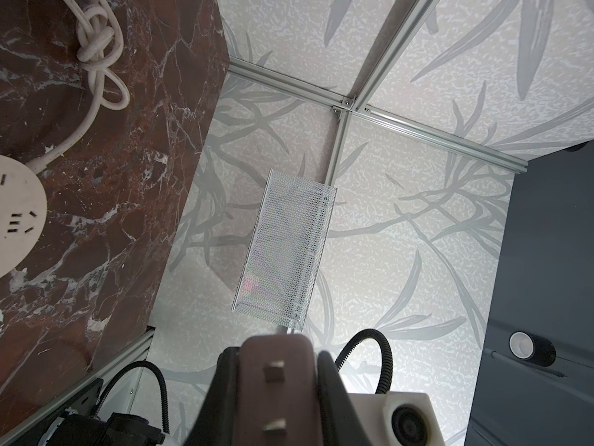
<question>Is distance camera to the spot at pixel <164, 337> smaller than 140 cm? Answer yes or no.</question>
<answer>yes</answer>
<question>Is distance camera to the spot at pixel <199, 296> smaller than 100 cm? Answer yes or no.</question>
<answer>yes</answer>
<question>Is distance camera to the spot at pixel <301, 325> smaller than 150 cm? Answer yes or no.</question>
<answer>yes</answer>
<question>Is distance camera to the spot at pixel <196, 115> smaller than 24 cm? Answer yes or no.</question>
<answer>no</answer>
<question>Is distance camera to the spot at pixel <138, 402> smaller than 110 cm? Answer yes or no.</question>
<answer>yes</answer>
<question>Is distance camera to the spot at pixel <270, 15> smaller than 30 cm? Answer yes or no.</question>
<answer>no</answer>
